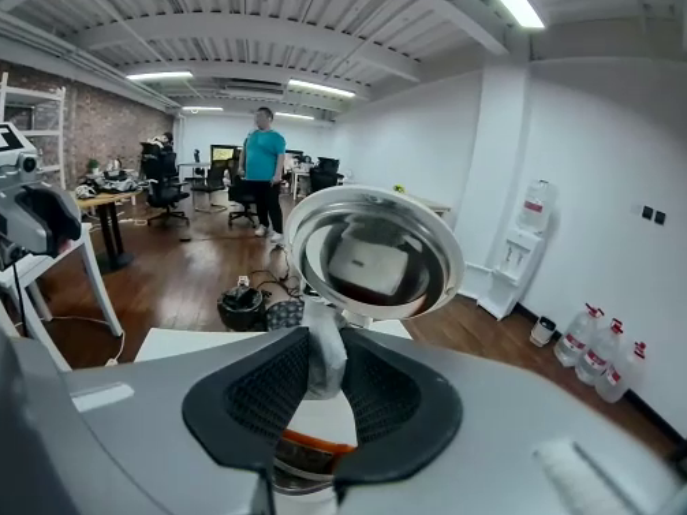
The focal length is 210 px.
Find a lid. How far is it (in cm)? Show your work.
Position in the image: (370, 249)
Opposite edges: (284, 233), (463, 273)
Apparent size = √((463 − 284)² + (273 − 233)²) = 183 px
True size ≈ 12.2 cm
Depth = focal length × true size ÷ apparent size = 210 × 12.2 ÷ 183 = 14.0 cm
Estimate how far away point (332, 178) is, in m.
2.192
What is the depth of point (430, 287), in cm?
12.2
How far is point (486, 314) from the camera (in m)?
1.628
